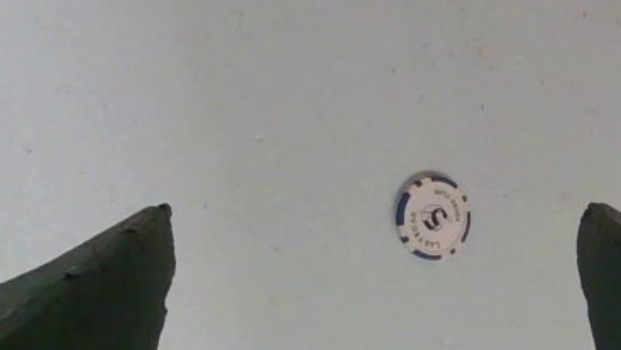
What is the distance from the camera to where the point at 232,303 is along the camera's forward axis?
313 mm

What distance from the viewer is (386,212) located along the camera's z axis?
34.0cm

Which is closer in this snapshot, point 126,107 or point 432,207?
point 126,107

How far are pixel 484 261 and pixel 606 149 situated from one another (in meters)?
0.10

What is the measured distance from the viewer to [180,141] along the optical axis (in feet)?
1.00

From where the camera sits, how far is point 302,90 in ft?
1.06

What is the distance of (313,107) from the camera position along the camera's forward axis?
1.071 ft

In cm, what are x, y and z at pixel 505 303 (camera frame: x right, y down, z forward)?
(9.9, 6.5, 36.4)

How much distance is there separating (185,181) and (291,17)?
0.281 ft

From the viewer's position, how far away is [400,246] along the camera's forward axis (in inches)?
13.48

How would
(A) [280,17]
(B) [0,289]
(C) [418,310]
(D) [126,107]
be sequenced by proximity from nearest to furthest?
(B) [0,289] → (D) [126,107] → (A) [280,17] → (C) [418,310]

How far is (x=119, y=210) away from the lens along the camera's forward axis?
0.30m

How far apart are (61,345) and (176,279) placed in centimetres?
20.4

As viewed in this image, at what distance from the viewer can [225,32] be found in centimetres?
31.1

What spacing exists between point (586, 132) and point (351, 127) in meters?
0.14

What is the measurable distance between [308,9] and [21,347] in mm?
255

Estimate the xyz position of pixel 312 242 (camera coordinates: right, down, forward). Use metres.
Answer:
(0.002, 0.029, 0.326)

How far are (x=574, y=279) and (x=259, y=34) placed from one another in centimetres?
21.1

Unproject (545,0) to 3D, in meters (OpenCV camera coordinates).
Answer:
(0.126, -0.093, 0.375)

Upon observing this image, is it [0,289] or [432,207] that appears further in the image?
[432,207]

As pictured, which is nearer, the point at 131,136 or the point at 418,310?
the point at 131,136

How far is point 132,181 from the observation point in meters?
0.30

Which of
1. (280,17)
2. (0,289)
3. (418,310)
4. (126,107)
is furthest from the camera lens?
(418,310)
